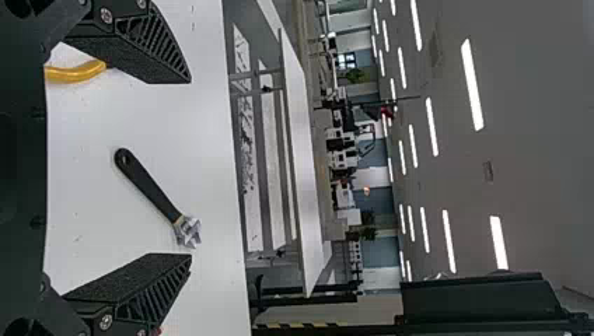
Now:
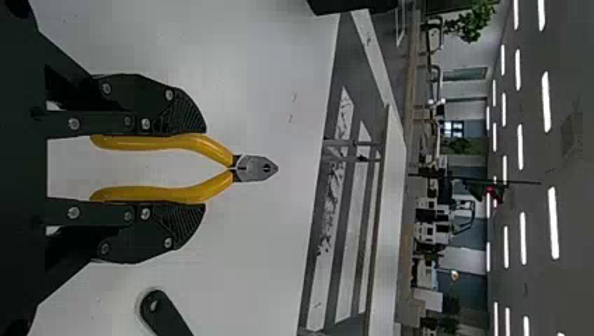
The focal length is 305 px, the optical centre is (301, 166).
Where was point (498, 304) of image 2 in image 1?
[402, 205]
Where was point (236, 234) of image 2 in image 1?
[171, 119]
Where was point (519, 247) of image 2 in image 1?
[411, 154]
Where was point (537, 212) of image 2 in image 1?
[420, 121]
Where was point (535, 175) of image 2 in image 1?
[415, 90]
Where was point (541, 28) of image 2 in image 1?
out of view
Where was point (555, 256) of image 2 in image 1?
[435, 154]
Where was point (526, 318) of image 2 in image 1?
[422, 208]
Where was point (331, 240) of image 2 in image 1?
[254, 178]
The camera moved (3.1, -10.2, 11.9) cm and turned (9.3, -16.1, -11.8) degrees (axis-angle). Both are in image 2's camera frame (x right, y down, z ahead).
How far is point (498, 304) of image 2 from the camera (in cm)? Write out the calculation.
Match in image 1: (402, 205)
Lens distortion: small
With the camera's turn undone = (402, 205) rotated by (-9.3, 16.1, 11.8) degrees = (498, 301)
Disparity in y = 301 - 304 = -3 px, too small to triangulate
Depth by eye: about 963.2 cm
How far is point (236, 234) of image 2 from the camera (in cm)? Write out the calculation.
Match in image 1: (171, 119)
Lens distortion: small
With the camera's turn undone = (171, 119) rotated by (-9.3, 16.1, 11.8) degrees = (271, 155)
Disparity in y = 155 - 234 = -79 px
Pixels from centre = 155 - 166 = -11 px
Depth = (focal length * move down - pixels from centre * move ahead) / disparity = (305 * (-10.2) - (-11) * 11.9) / (-79) = (-3111 - (-130.9)) / (-79) = -2980.1 / (-79) = 37.7 cm
